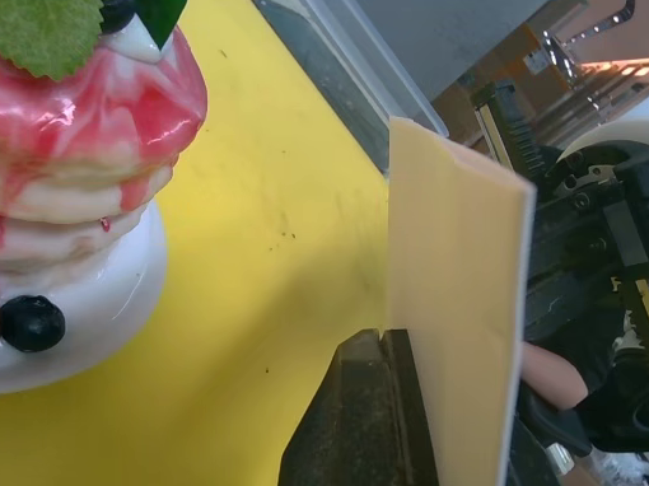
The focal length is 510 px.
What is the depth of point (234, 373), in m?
0.163
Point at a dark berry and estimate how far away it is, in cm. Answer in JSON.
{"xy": [34, 326], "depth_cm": 10.6}
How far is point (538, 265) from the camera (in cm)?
14.3
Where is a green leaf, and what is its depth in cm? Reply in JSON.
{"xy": [45, 36], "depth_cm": 7.5}
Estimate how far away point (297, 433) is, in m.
0.066
